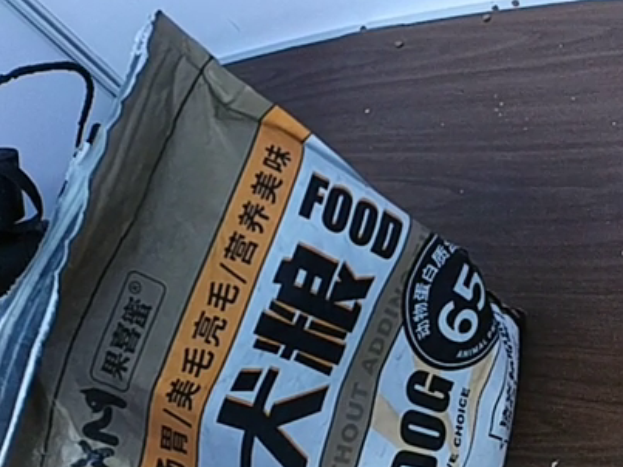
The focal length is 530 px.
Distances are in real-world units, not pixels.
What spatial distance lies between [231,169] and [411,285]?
0.089 metres

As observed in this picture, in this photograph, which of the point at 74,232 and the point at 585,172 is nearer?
the point at 74,232

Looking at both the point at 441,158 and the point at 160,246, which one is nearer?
the point at 160,246

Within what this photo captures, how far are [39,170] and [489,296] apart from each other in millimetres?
761

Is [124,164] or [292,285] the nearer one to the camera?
[124,164]

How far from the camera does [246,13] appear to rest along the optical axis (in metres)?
0.676

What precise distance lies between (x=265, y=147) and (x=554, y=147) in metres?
0.317

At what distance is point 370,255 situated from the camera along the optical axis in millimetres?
205

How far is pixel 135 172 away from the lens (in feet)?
0.551

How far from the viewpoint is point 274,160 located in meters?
0.193

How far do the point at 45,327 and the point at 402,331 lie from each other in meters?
0.142

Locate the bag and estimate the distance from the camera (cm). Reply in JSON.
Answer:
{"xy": [260, 387], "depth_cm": 18.3}

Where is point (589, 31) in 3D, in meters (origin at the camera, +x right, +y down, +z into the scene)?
(0.280, -0.203, 0.451)

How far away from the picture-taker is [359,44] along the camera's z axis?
0.608m

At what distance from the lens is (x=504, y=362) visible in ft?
0.832

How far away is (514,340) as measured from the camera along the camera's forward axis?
10.70 inches

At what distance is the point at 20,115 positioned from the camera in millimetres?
745

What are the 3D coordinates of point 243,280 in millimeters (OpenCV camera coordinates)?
(-24, 16, 182)
